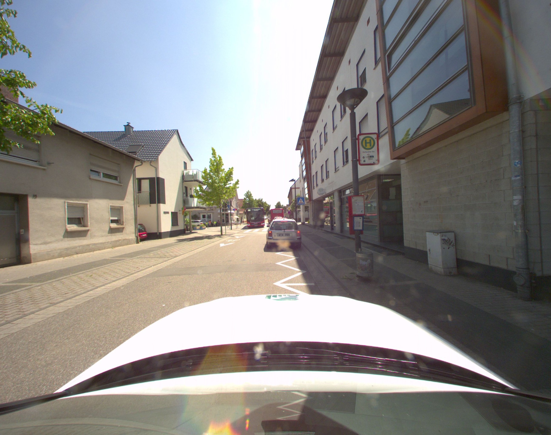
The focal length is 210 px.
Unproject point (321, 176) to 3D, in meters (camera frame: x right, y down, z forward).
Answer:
(3.82, -3.57, 18.57)

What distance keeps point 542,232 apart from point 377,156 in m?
3.03

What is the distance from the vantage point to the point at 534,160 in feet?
11.0

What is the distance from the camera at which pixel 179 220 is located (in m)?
21.6

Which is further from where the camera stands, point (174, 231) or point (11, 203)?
point (174, 231)

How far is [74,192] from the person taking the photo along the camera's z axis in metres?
10.3

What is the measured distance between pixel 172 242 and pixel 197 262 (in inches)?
368

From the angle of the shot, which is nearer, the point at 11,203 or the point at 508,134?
the point at 508,134

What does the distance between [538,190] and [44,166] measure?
613 inches

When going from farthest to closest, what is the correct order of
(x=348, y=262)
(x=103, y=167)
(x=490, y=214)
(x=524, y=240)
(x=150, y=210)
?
(x=150, y=210) > (x=103, y=167) > (x=348, y=262) > (x=490, y=214) > (x=524, y=240)

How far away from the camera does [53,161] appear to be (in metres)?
9.33

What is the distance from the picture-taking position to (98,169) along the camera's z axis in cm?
1190

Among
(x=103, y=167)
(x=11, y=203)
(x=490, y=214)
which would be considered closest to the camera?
(x=490, y=214)

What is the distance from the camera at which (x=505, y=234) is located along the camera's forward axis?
3.70 m

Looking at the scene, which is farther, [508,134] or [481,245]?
[481,245]

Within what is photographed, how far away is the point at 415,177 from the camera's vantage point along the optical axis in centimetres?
597

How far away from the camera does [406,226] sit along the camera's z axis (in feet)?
21.4

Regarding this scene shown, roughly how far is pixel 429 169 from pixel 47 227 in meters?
14.6

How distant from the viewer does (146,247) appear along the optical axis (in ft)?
42.0

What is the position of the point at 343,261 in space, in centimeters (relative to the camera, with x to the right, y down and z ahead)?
(205, 144, 663)

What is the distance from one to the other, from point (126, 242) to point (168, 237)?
18.1 feet

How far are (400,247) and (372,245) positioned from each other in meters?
1.78

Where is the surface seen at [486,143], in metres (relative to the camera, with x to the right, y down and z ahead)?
(3.96, -1.38, 3.95)
